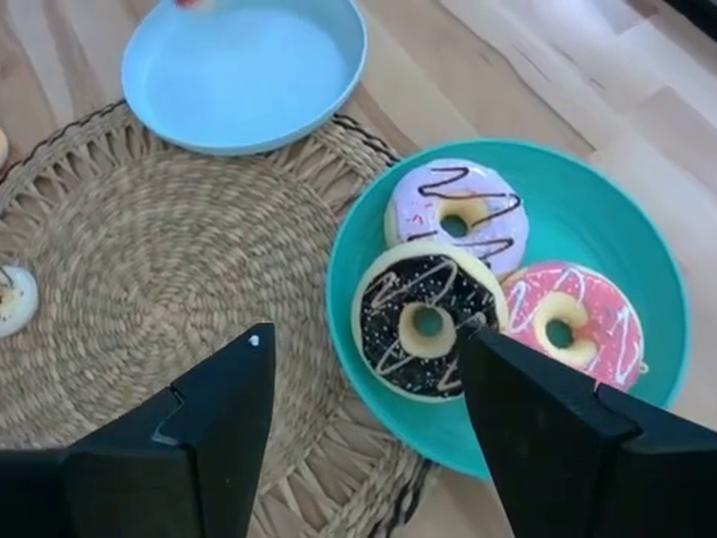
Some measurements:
Operator: How far off is point (430, 215) from whoever took this picture?
Robot: approximately 28.1 cm
Operator: How far is point (657, 265) from me, looking through this camera?
Robot: approximately 28.8 cm
Operator: Of point (70, 100) and the lilac donut at (460, 209), which sits deeper in the scene?
Robot: point (70, 100)
Operator: depth check: point (538, 145) vs point (574, 453), which is farther
Robot: point (538, 145)
Operator: Okay, the pink donut at (572, 329) versus point (571, 70): which one's closer to the camera?
Robot: the pink donut at (572, 329)
Operator: From where this photo was taken, how far away is the chocolate donut at (423, 322)?
Robot: approximately 25.8 cm
Operator: Length of the straight line joining the lilac donut at (460, 209) and the chocolate donut at (423, 322)?
Robot: approximately 7.5 cm
